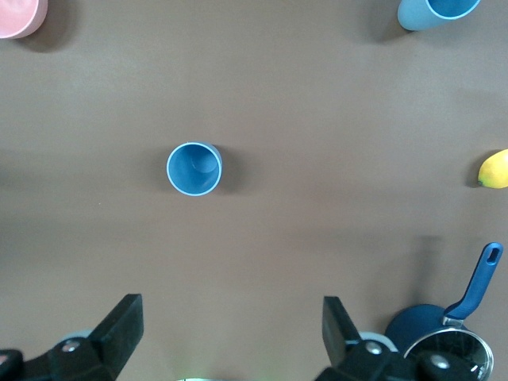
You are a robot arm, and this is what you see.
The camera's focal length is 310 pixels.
The fingertips will meet the cup near [194, 163] after a gripper-frame move of 9.3 centimeters to the left, 6.6 centimeters up and 38.9 centimeters forward.
